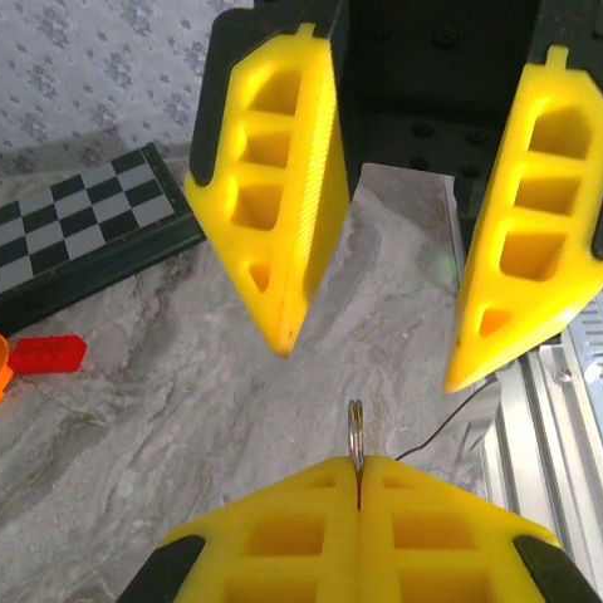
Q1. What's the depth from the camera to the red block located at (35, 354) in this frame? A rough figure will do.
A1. 48 cm

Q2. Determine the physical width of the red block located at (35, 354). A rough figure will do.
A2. 3 cm

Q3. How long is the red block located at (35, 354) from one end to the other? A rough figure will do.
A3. 7 cm

